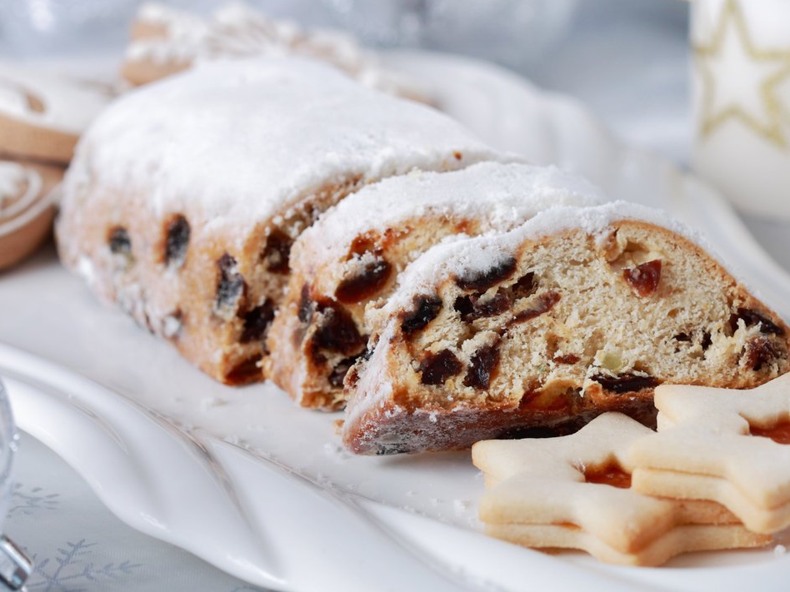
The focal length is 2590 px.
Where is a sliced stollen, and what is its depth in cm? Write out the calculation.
Pixel: (554, 331)
Edges: (349, 375), (752, 296)
Size in pixels = √((752 − 349)² + (375 − 296)²) = 411 px
True size ≈ 7.7 cm
Depth = focal length × true size / size in pixels = 2590 × 7.7 / 411 = 48.5 cm
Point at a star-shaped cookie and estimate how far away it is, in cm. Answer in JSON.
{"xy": [782, 450], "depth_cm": 45.5}
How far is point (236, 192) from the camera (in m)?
0.517
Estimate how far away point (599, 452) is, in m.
0.466
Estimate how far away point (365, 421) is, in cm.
47.4
